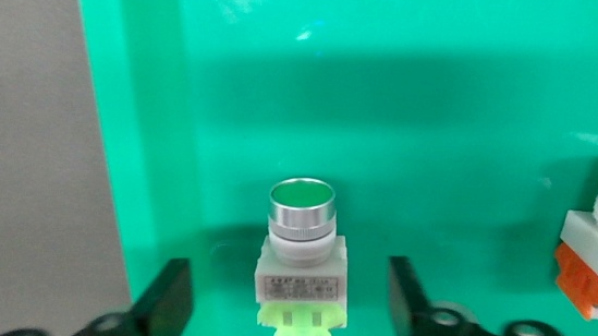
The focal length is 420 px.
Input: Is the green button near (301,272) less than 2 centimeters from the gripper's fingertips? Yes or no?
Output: Yes
